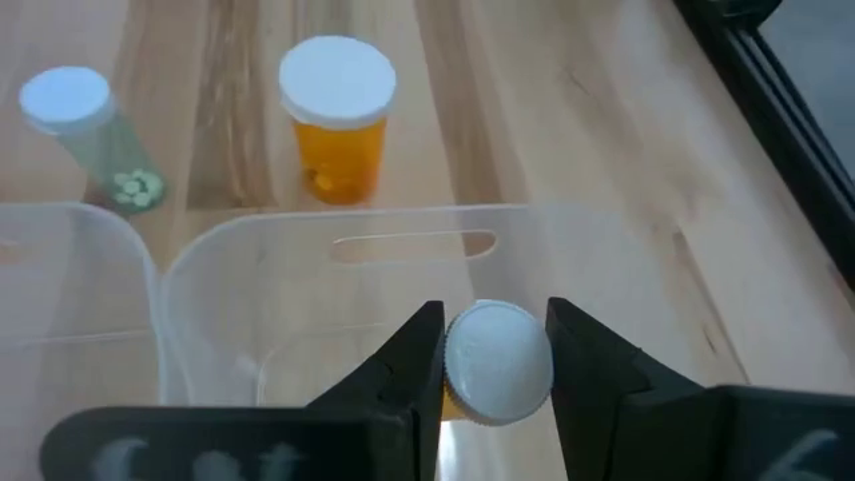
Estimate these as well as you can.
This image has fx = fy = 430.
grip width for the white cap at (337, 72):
4 centimeters
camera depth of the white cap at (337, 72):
17 centimeters
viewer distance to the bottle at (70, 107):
15 centimeters
